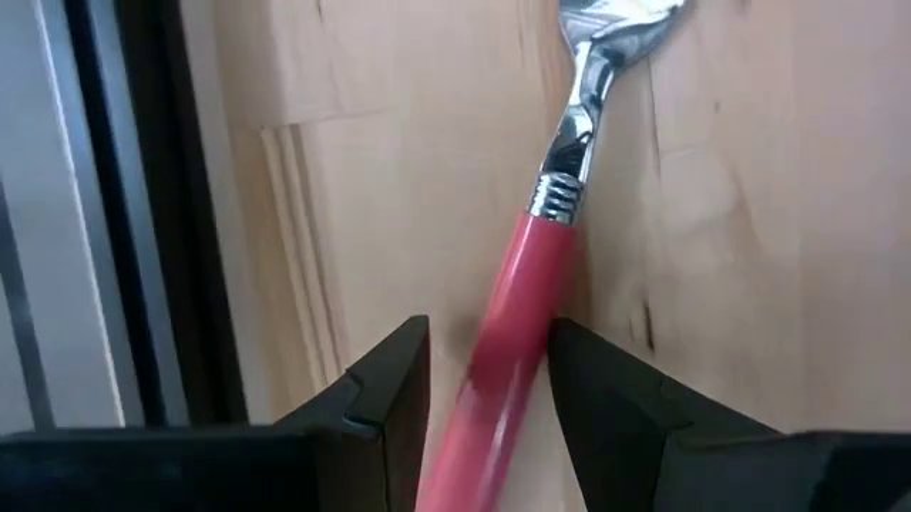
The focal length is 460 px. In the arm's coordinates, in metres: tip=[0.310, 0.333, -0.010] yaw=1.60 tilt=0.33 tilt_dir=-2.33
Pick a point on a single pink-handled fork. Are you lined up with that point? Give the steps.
Single pink-handled fork: pixel (524, 306)
Where the gripper would land: (501, 340)
Offset right in the image ~ 0.006 m
Offset up in the image ~ 0.011 m
Image right, in the arm's axes = (cos(yaw), sin(yaw)) = (cos(1.60), sin(1.60)) = (-0.029, 1.000)
Image up, in the arm's axes = (-sin(yaw), cos(yaw)) = (-1.000, -0.029)
Move = offset right * image right + offset up * image up = 0.006 * (-0.029, 1.000) + 0.011 * (-1.000, -0.029) = (-0.011, 0.006) m
New position = tip + move = (0.310, 0.333) + (-0.011, 0.006) = (0.299, 0.339) m
Distance to move = sqrt((-0.011)**2 + 0.006**2) = 0.013 m
Lined up (within 0.02 m)? 0.013 < 0.02, so yes
